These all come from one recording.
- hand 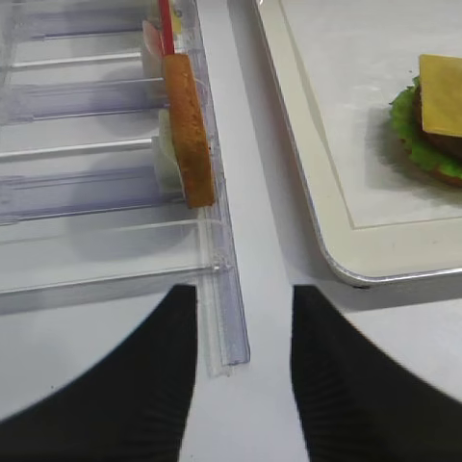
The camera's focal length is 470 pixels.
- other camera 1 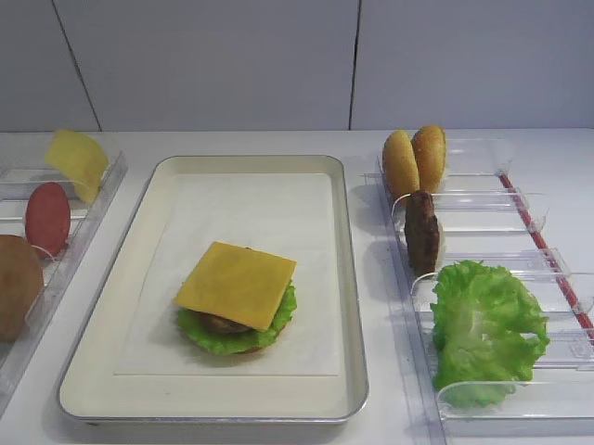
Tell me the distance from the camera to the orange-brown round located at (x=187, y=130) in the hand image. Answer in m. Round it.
About 0.26 m.
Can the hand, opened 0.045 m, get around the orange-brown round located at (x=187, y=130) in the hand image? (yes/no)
Yes.
